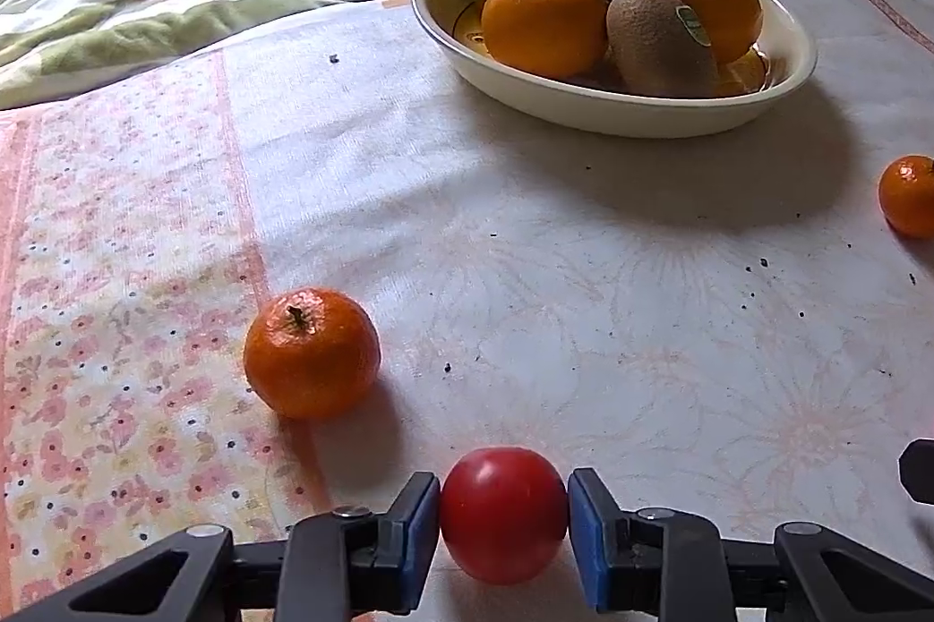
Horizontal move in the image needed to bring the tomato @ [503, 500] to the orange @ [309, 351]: left.
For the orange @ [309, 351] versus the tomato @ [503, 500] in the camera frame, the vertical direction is up.
